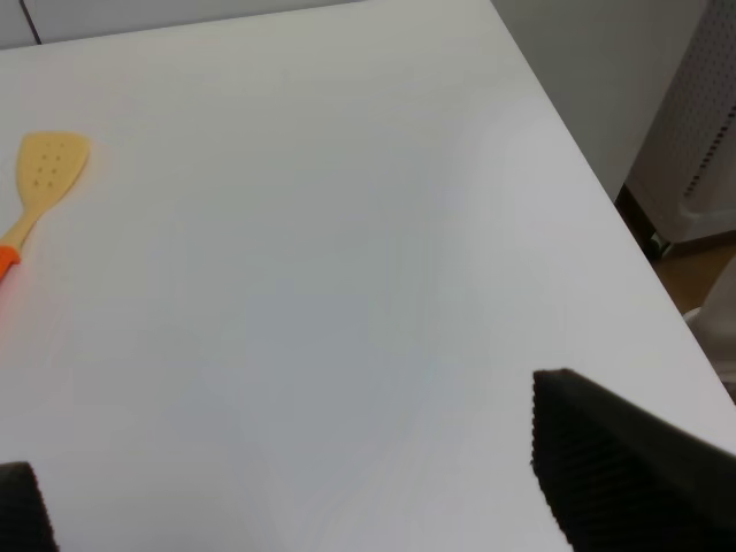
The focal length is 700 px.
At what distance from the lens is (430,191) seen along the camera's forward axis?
1.669 ft

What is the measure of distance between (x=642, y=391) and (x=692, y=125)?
0.95m

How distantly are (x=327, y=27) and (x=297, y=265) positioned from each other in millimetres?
275

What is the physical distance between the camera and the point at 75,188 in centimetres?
50.7

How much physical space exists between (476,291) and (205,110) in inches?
10.56

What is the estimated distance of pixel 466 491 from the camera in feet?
1.22

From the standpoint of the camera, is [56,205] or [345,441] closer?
[345,441]

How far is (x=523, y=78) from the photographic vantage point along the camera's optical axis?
0.59 m

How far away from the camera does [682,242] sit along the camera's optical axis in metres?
1.42

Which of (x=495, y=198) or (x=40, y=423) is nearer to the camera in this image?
(x=40, y=423)

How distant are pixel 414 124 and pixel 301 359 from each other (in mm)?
229

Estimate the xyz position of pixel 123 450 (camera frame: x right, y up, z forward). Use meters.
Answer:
(-0.135, -0.095, 0.386)

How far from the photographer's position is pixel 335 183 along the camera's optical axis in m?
0.51

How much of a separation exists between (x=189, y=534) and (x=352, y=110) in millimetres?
343

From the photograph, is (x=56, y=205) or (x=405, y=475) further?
(x=56, y=205)

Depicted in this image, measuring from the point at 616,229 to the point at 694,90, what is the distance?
0.82 meters

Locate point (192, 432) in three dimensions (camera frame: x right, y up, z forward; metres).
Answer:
(-0.099, -0.087, 0.392)

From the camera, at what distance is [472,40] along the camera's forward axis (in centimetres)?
62.2

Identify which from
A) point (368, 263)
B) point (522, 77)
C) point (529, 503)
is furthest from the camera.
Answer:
point (522, 77)

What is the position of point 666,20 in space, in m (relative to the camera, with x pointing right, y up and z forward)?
(0.325, 0.282, 0.776)

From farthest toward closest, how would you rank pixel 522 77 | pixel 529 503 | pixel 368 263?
pixel 522 77 > pixel 368 263 > pixel 529 503

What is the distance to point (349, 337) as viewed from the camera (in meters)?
0.43

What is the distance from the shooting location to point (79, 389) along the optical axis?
408 millimetres
